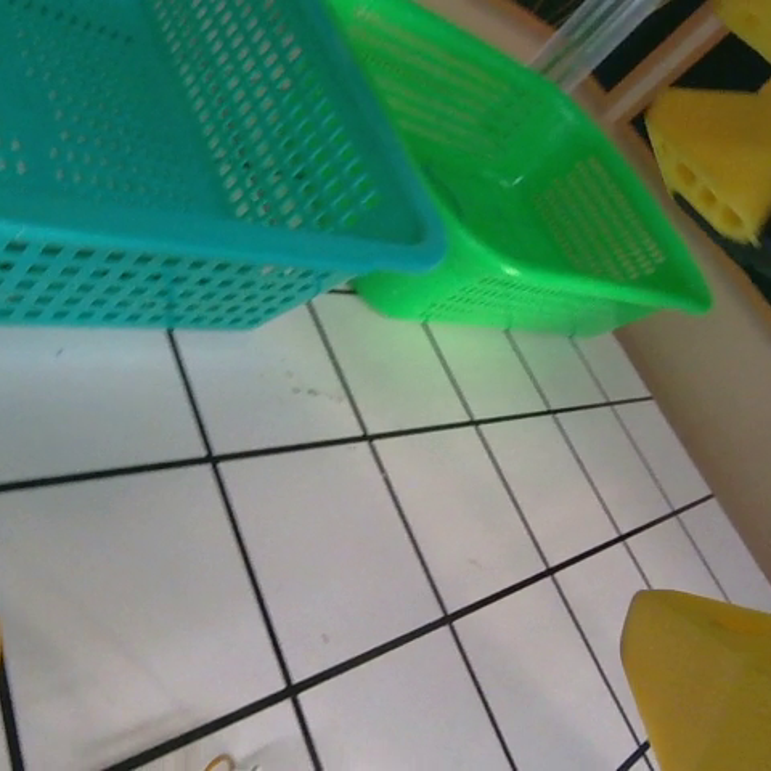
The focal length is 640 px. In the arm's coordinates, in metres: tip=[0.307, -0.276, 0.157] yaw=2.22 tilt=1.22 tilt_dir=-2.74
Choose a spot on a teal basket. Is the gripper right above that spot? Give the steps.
Teal basket: at (18, 161)
Where the gripper would land: (29, 760)
Error right in the picture ≈ -0.074 m
Error up in the picture ≈ 0.245 m
Picture right, in the arm's axes = (cos(yaw), sin(yaw)) = (cos(2.22), sin(2.22)) = (-0.605, 0.797)
Picture up, in the arm's axes = (-sin(yaw), cos(yaw)) = (-0.797, -0.605)
Move = error right × picture right + error up × picture up = -0.074 × (-0.605, 0.797) + 0.245 × (-0.797, -0.605) = (-0.150, -0.207) m
New position = tip + move = (0.307, -0.276) + (-0.150, -0.207) = (0.157, -0.483) m
Length of the move = √((-0.150)² + (-0.207)²) = 0.256 m
Lined up (within 0.02 m)? 0.256 ≥ 0.02, so no
